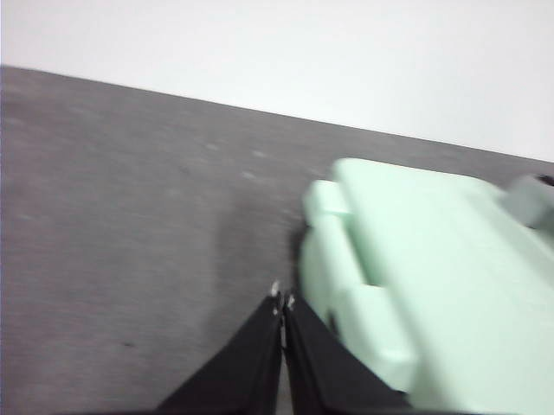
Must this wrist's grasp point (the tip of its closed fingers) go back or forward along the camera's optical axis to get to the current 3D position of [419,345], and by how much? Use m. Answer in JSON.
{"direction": "forward", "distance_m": 0.060}

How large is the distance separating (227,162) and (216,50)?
0.255 metres

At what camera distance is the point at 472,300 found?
8.28 inches

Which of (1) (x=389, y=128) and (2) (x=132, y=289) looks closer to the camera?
(2) (x=132, y=289)

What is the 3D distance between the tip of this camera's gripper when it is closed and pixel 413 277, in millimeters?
120

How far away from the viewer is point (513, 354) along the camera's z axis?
0.182m

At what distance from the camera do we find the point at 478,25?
2.190 feet

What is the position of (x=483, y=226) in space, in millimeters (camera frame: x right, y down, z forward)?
(146, 13, 289)

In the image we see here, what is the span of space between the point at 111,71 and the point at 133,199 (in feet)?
1.210

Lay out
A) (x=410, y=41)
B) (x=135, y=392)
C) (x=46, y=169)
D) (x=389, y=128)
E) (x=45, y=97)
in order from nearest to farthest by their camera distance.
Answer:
1. (x=135, y=392)
2. (x=46, y=169)
3. (x=45, y=97)
4. (x=410, y=41)
5. (x=389, y=128)

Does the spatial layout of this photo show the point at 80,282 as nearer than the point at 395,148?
Yes

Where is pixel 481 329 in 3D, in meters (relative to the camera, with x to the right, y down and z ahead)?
(0.096, 0.059, 0.192)

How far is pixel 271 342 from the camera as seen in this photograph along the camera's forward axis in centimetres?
9.2

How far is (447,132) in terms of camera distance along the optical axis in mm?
778

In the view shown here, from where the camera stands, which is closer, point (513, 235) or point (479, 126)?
point (513, 235)

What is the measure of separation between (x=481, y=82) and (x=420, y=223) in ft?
1.902

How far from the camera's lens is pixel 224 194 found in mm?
427

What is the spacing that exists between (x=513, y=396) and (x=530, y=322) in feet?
0.185

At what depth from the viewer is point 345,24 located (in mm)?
646

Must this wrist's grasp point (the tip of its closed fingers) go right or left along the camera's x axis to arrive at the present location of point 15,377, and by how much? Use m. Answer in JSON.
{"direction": "left", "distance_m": 0.146}

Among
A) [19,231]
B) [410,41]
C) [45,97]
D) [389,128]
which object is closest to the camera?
[19,231]

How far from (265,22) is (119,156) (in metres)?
0.339

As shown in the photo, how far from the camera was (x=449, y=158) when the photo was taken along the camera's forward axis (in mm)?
706

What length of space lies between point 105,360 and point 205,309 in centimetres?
7.2

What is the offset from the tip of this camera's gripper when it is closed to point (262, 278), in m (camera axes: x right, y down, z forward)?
(-0.018, 0.029, 0.201)

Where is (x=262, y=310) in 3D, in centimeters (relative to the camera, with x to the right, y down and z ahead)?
(-0.5, 2.7, 10.4)

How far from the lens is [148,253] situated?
0.320m
